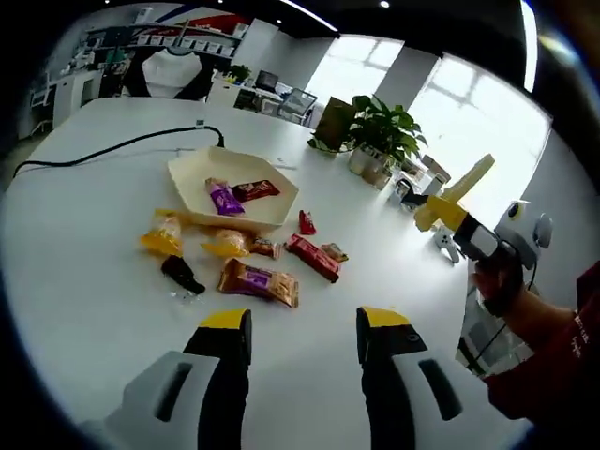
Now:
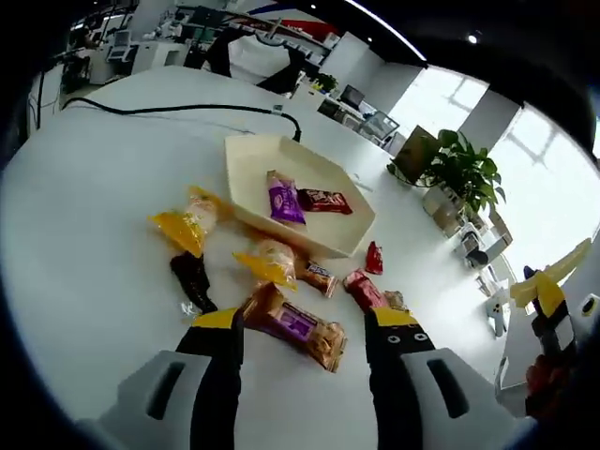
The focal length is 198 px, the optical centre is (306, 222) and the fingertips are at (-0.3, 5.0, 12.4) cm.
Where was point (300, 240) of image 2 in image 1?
[244, 224]
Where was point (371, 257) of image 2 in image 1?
[303, 222]
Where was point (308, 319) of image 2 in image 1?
[265, 272]
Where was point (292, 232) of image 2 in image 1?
[238, 220]
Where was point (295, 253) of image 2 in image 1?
[243, 235]
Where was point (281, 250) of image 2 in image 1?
[233, 234]
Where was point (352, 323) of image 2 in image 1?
[300, 273]
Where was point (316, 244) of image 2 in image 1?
[257, 223]
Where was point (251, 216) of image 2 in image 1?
[206, 217]
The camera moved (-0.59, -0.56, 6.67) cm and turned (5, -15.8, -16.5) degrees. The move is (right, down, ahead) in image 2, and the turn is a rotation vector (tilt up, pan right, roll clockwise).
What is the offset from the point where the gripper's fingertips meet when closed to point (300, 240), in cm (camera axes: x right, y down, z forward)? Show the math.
Match in image 1: (244, 224)
Lens distortion: small
Without the rotation = (244, 224) rotated by (-5, 15.8, 16.5) degrees = (299, 231)
Parallax in y = 231 − 240 = -9 px, too small to triangulate
Depth by eye ≈ 17.0 cm
Right of the camera = (x − centre x) × depth / focal length = (300 − 306) × 17.0 / 198 = -0.5 cm
Down from the camera = (y − centre y) × depth / focal length = (240 − 222) × 17.0 / 198 = 1.5 cm
From the fingertips = (right, down, depth) − fingertips = (-0.5, 1.5, 17.0) − (-0.3, 5.0, 12.4) = (-0.2, -3.5, 4.6) cm
Between the fingers? no
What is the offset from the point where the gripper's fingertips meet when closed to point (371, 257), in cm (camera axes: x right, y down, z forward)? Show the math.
Match in image 1: (303, 222)
Lens distortion: too large to triangulate
Depth by eye ≈ 23.1 cm
Right of the camera ≈ 8.1 cm
Down from the camera ≈ 4.3 cm
From the fingertips = (right, down, depth) − fingertips = (8.1, 4.3, 23.1) − (-0.3, 5.0, 12.4) = (8.4, -0.7, 10.7) cm
Between the fingers? no
